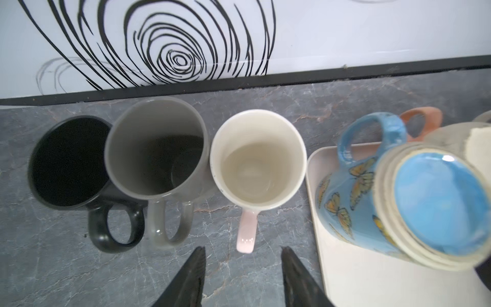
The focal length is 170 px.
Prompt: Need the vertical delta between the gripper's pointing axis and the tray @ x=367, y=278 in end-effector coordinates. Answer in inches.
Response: 4.9 in down

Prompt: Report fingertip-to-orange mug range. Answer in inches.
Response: approx. 10.2 in

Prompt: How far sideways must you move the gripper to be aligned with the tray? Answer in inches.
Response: 5.9 in right

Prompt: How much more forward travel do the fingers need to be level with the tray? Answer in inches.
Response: approx. 2.3 in

